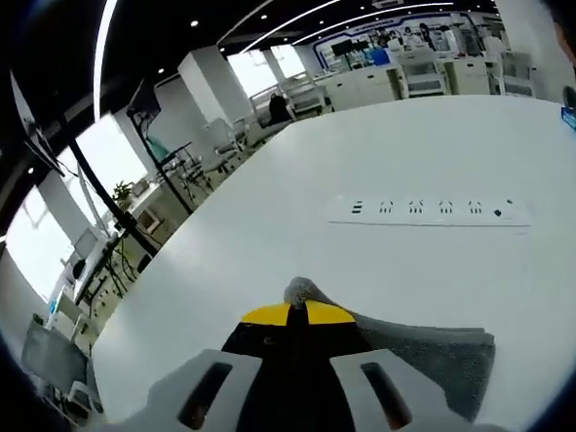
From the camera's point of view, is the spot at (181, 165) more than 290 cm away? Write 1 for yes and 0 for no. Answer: 0
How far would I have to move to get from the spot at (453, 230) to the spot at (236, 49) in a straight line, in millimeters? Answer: roughly 6226 mm
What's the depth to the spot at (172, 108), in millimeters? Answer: roughly 3776 mm
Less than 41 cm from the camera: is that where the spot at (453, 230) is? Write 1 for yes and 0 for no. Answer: 1
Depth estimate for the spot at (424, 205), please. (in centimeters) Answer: roughly 22.5 cm
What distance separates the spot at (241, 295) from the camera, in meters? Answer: roughly 0.254 m
